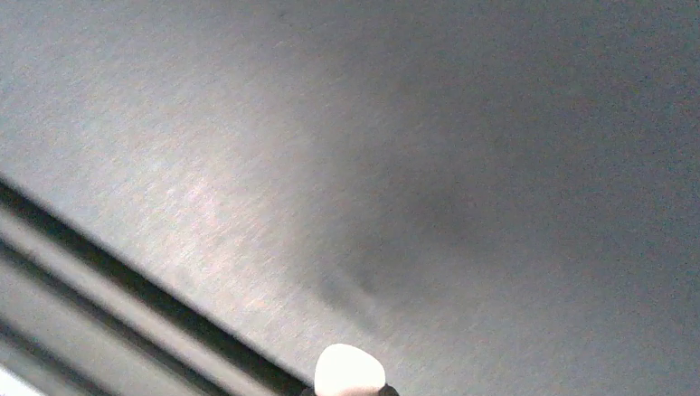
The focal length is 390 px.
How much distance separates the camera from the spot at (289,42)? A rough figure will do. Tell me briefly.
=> Approximately 138 mm.
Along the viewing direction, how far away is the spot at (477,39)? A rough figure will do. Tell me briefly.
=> Somewhere near 136 mm.
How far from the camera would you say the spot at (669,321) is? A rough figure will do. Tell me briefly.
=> About 146 mm from the camera.
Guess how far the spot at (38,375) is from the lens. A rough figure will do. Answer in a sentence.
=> I'd estimate 155 mm.
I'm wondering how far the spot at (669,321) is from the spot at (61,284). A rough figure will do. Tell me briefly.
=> Straight line: 232 mm.
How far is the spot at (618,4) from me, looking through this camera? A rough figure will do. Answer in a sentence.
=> I'd estimate 134 mm.
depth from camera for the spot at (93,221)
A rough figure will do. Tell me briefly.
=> Around 147 mm.
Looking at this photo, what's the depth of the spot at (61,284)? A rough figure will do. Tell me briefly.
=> Somewhere near 152 mm.
